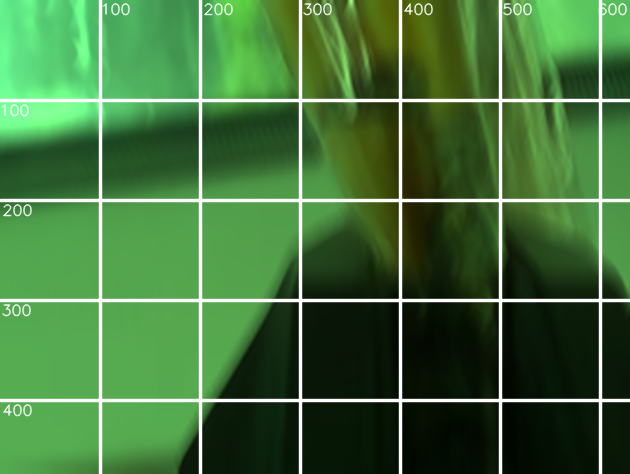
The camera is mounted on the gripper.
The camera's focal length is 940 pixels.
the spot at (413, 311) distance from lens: 7.9 cm
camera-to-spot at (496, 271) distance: 7.9 cm
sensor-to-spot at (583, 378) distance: 6.9 cm
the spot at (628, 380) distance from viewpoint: 6.9 cm
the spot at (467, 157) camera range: 7.8 cm
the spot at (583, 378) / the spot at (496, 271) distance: 1.3 cm
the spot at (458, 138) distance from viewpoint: 7.7 cm
